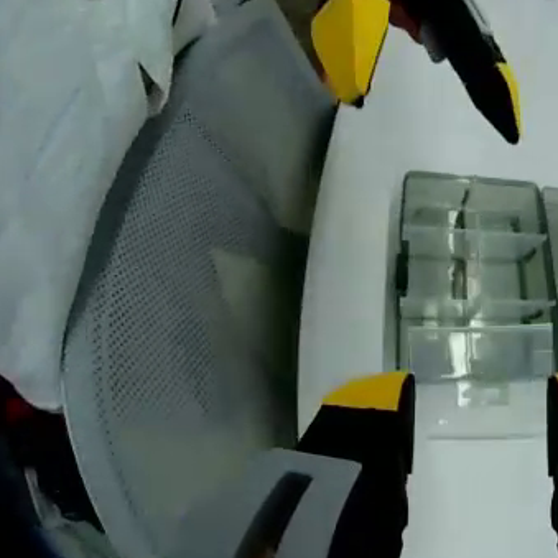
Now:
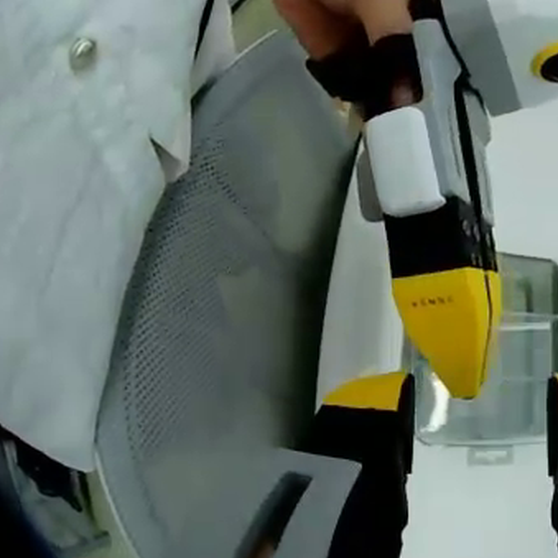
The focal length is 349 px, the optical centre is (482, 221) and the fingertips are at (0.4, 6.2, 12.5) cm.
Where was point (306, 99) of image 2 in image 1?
[285, 59]
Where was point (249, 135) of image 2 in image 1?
[228, 89]
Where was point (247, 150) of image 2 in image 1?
[226, 104]
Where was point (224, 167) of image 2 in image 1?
[203, 120]
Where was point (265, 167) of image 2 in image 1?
[244, 120]
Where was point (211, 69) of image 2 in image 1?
[194, 30]
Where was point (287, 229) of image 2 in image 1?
[266, 177]
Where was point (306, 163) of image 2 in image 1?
[285, 117]
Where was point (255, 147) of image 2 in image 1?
[234, 101]
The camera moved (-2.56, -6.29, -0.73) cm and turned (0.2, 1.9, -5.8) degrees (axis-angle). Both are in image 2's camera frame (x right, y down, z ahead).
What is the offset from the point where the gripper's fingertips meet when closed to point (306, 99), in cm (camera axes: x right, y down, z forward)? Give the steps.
In image 1: (285, 59)
Lens distortion: too large to triangulate
Estimated depth ~ 26.1 cm
Right of the camera ~ -15.1 cm
Down from the camera ~ -10.5 cm
From the fingertips = (right, down, depth) - fingertips = (-15.1, -10.5, 26.1) - (0.4, 6.2, 12.5) = (-15.5, -16.7, 13.6) cm
Between the fingers? no
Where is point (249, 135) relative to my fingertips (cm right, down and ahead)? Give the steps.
In image 1: (228, 89)
Lens distortion: too large to triangulate
Estimated depth ~ 20.8 cm
Right of the camera ~ -17.0 cm
Down from the camera ~ -6.3 cm
From the fingertips = (right, down, depth) - fingertips = (-17.0, -6.3, 20.8) - (0.4, 6.2, 12.5) = (-17.4, -12.5, 8.3) cm
Between the fingers? no
